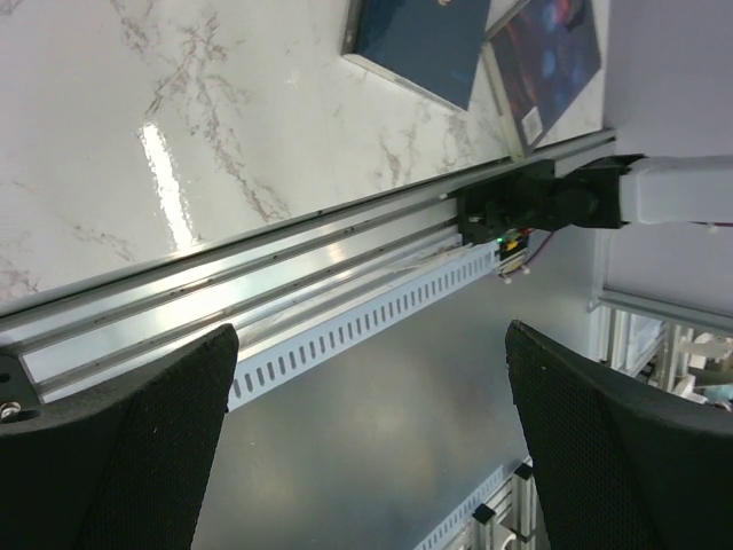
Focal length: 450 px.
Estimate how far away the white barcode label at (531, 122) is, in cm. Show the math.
True size ≈ 3.3 cm
Opposite edges: (529, 113), (536, 139)
Size in the image = √((536 − 529)² + (139 − 113)²) = 27 px
Distance = focal length × true size ÷ size in the image = 450 × 3.3 ÷ 27 = 55.0 cm
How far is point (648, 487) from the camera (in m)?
0.071
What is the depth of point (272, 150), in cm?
34.9
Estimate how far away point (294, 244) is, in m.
0.382
